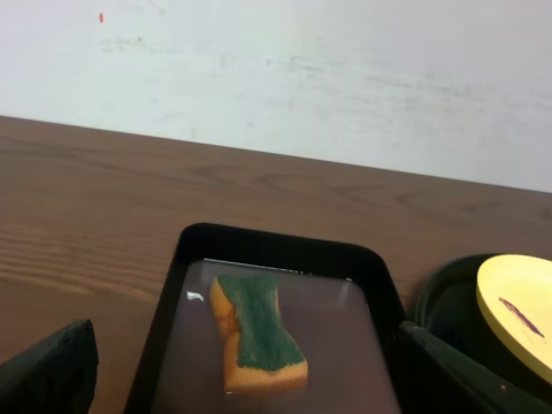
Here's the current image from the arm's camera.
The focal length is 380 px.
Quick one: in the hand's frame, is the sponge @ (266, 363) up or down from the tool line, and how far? down 12.9 centimeters
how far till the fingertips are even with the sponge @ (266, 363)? around 10.5 centimeters
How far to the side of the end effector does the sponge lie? right 1.5 centimeters
